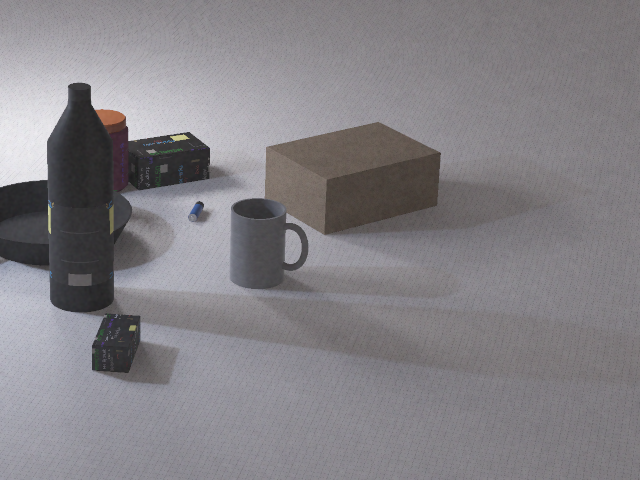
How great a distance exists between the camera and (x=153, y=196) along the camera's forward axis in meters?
2.915

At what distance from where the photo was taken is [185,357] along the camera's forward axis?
7.956ft

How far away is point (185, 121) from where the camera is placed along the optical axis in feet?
10.587

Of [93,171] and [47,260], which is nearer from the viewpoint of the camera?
[93,171]

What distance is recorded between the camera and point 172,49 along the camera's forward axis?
3586 mm

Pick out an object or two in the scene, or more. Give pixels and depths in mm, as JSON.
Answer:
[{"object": "box", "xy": [116, 343], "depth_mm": 2373}]

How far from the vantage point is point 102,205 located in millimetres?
2483

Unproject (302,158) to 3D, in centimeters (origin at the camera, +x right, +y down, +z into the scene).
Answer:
(-2.7, -12.5, 284.2)

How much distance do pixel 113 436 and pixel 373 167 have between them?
758mm

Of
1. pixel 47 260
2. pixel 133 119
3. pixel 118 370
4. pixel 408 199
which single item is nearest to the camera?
pixel 118 370

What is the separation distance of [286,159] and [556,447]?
779 mm

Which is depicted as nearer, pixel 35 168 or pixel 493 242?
pixel 493 242

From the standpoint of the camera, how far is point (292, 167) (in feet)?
9.300

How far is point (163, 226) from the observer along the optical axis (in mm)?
2810

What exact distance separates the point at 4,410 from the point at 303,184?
71.5 centimetres

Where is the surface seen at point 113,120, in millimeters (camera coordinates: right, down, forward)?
(-321, -186, 2885)

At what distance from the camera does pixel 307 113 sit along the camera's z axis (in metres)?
3.288

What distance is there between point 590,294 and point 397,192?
14.71 inches
